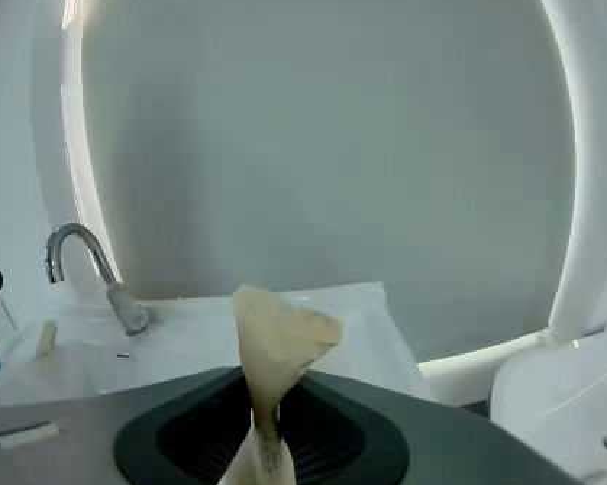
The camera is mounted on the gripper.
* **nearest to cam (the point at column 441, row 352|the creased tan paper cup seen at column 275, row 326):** creased tan paper cup seen at column 275, row 326
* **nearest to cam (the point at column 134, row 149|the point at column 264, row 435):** point at column 264, row 435
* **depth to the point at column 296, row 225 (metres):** 0.505
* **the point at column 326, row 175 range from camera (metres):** 0.475
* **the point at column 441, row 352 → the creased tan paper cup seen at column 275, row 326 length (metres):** 0.767
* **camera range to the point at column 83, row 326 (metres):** 0.362
